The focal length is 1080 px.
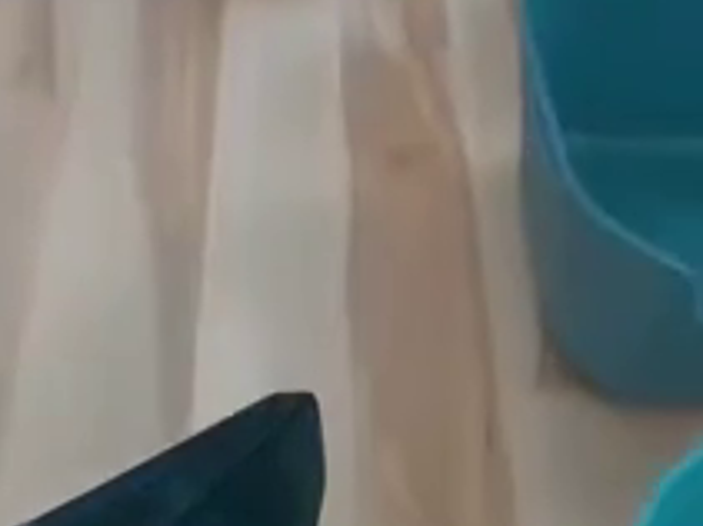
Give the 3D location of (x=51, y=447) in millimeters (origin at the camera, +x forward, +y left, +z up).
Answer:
(308, 75, -48)

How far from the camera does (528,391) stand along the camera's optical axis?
12.73 inches

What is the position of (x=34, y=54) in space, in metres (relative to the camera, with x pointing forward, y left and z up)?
(0.415, 0.107, 0.073)

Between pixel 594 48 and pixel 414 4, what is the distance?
0.11 metres

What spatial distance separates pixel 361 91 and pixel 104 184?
9.8cm

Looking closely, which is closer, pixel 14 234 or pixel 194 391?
pixel 194 391

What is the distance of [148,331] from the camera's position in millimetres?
334

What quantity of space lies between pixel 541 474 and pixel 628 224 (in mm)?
106

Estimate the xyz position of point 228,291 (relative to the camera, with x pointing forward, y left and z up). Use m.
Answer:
(0.346, 0.035, -0.009)

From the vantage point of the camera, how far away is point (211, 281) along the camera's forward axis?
1.141 ft

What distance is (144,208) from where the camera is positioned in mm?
367

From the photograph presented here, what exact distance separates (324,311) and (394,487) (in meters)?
0.07

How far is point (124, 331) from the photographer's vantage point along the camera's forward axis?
334mm

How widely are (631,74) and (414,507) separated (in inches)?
6.90

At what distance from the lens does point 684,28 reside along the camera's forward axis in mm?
366

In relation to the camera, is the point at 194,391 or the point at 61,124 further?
the point at 61,124

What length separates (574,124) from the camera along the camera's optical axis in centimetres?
38.6

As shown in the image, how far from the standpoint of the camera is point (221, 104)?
1.323ft

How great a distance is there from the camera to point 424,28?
0.44 meters

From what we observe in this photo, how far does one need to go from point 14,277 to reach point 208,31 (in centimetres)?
13.2
